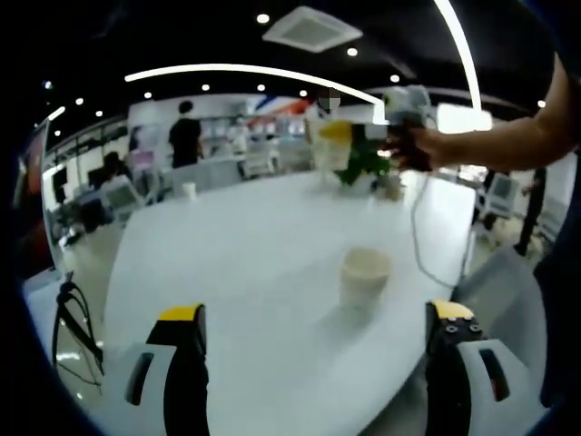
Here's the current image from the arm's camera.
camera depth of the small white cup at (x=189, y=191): 890 millimetres
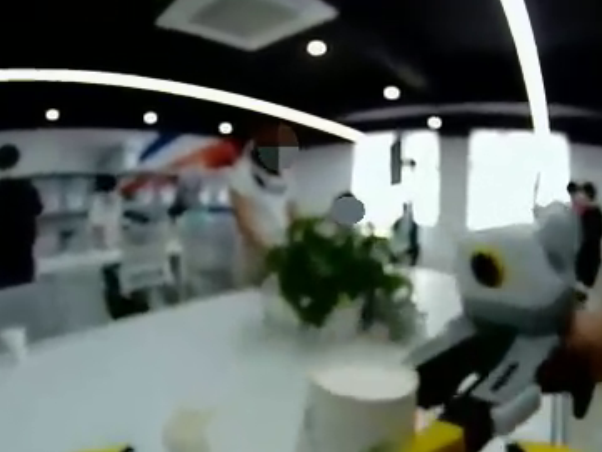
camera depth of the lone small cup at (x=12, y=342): 744 millimetres
